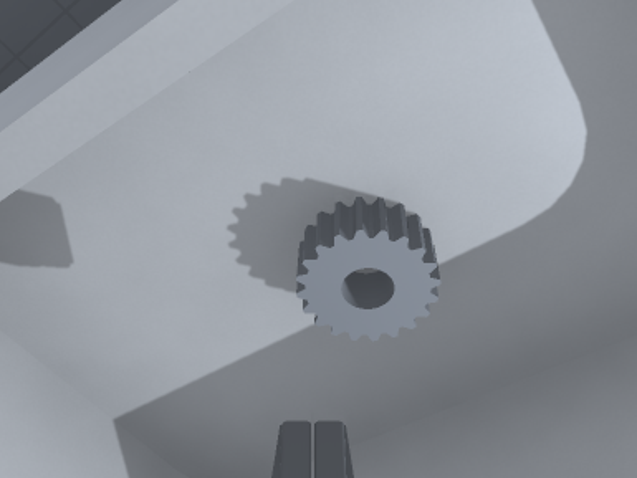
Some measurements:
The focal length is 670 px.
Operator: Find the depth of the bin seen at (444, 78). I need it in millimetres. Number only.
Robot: 141
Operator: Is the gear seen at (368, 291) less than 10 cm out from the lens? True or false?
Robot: False
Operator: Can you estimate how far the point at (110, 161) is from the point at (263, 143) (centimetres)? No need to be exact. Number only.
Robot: 4
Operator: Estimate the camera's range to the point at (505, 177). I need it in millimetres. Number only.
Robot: 155
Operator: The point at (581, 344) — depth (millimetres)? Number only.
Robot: 184
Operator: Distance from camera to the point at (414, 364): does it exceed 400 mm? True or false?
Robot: False
